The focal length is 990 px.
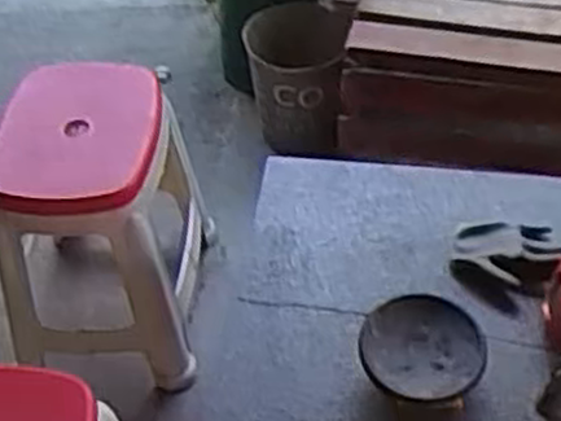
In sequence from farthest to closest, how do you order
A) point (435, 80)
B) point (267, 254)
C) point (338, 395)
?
point (435, 80) → point (267, 254) → point (338, 395)

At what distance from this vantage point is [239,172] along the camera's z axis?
191.9 cm

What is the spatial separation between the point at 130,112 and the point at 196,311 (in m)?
0.461

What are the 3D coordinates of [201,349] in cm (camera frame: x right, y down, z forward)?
(-13.5, 23.7, 170.5)

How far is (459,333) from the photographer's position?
126.7cm

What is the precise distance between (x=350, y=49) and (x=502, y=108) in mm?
294

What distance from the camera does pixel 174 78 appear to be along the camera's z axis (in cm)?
208.8

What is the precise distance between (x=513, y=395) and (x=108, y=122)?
2.266 ft

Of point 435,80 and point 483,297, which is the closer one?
point 483,297

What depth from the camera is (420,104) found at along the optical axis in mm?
1766

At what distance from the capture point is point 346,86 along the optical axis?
1770mm

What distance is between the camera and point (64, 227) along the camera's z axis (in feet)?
4.683

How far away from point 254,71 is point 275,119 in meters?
0.119

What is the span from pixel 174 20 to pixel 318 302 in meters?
1.045

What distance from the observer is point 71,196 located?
140.6 centimetres

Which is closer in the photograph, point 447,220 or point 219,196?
point 447,220

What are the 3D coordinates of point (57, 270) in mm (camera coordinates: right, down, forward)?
(-408, 109, 1844)

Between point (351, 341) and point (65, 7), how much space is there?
1.169 m

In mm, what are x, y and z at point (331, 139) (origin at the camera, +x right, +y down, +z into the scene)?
(96, -136, 1885)

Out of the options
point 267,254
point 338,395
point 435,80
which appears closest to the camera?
point 338,395

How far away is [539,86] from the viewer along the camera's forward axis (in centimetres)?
171.0

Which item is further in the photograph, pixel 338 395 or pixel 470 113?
pixel 470 113

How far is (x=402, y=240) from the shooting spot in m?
1.428
